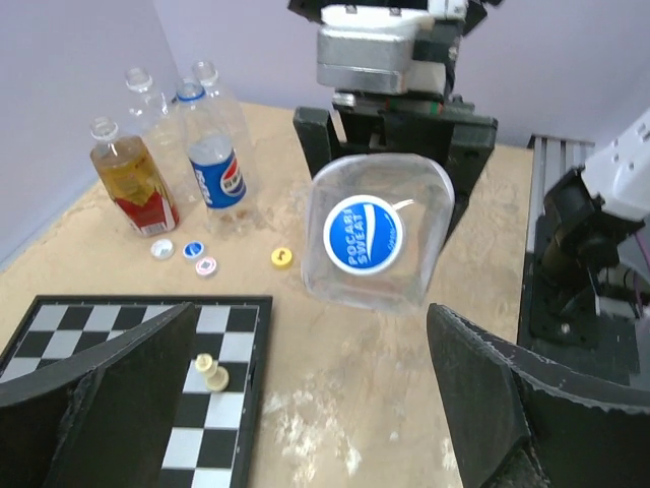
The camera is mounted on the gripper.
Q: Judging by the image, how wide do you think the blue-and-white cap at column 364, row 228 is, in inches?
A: 1.1 inches
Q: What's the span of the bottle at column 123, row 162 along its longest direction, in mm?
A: 177 millimetres
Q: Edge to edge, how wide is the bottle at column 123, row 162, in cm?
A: 7.1 centimetres
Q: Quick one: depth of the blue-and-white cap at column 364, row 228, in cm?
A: 14.2 centimetres
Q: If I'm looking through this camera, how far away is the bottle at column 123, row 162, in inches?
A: 19.6 inches
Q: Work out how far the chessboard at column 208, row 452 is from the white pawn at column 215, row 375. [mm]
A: 72 millimetres
